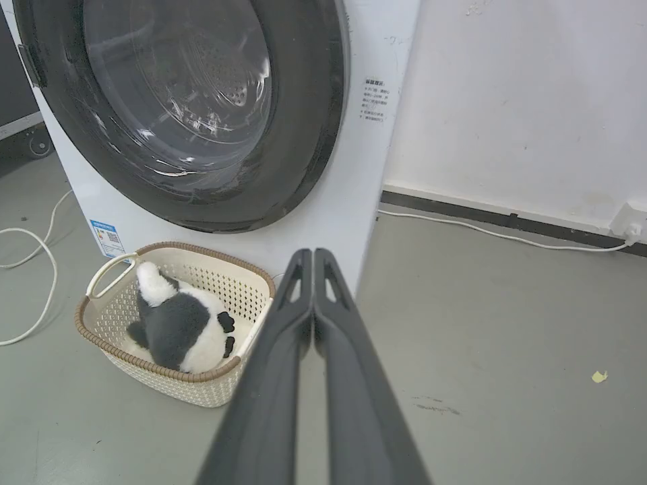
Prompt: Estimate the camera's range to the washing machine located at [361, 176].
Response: 46 centimetres

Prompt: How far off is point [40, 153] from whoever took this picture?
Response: 118 centimetres

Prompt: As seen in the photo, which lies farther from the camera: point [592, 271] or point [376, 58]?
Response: point [592, 271]

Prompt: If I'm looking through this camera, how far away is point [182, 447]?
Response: 50 centimetres

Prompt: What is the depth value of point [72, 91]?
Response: 47 centimetres

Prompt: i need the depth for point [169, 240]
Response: 65 centimetres

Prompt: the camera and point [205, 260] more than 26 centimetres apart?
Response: yep

